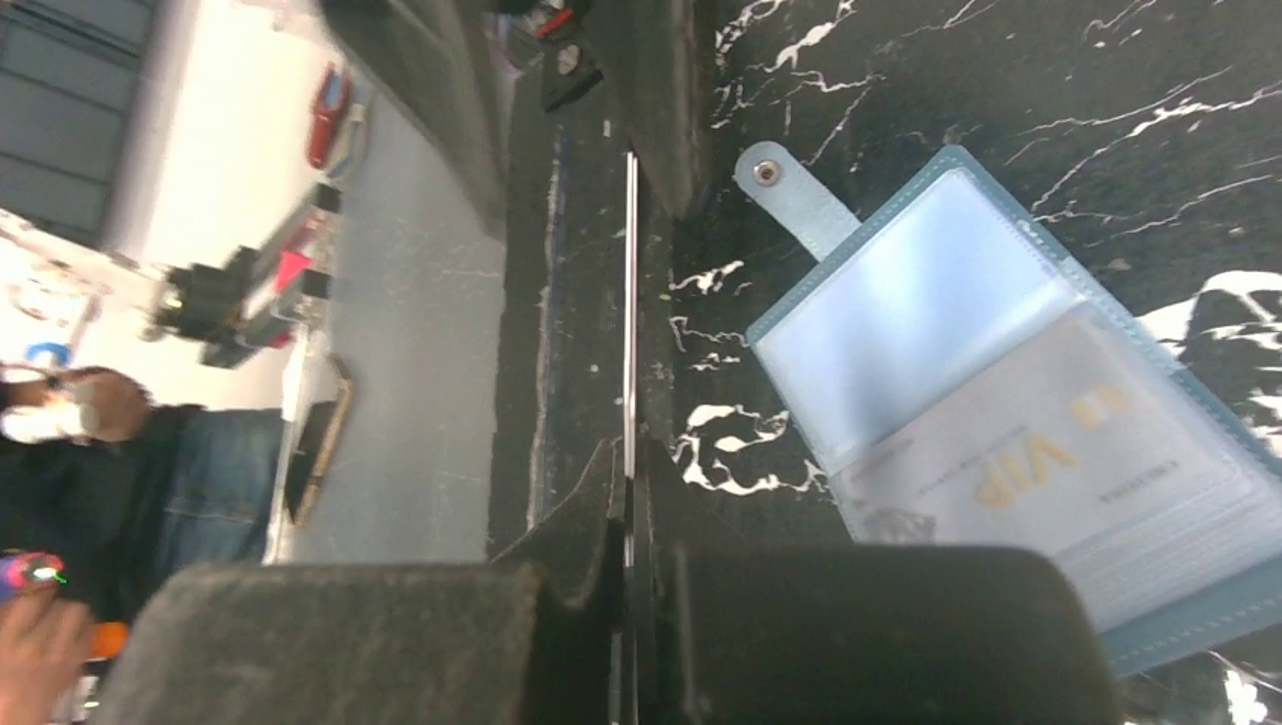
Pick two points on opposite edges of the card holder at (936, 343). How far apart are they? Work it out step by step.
True span: about 17.4 cm
Edges: (803, 240), (1215, 644)
Span in pixels = sqrt((1215 - 803)^2 + (644 - 240)^2) = 577 px
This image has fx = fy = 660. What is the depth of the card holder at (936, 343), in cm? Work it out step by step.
Distance = focal length * true span / span in pixels = 660 * 17.4 / 577 = 19.9 cm
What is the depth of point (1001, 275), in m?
0.201
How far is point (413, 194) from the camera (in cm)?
60.6
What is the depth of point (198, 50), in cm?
206.3
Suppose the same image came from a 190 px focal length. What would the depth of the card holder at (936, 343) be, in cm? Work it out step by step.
Distance = focal length * true span / span in pixels = 190 * 17.4 / 577 = 5.7 cm
